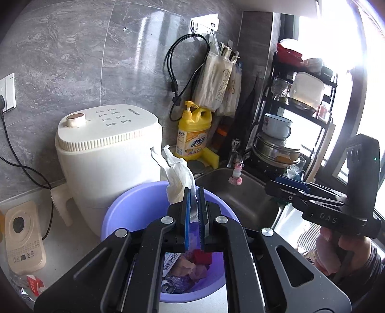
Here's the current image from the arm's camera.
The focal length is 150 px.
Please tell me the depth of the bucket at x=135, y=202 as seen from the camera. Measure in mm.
216 mm.

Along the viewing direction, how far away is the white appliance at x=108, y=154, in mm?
175 mm.

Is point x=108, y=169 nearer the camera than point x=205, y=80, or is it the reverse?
Point x=108, y=169.

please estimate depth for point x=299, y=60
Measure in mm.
340 mm.

